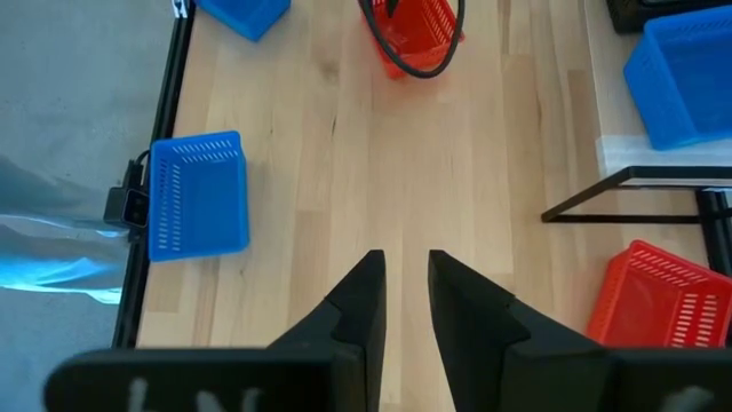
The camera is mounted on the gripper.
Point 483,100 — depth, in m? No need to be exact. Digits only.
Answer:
0.53
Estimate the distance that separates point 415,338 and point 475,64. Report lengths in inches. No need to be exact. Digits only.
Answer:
15
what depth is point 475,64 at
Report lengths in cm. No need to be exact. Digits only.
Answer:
54
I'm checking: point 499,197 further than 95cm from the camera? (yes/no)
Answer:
no
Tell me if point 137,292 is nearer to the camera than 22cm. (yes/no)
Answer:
no
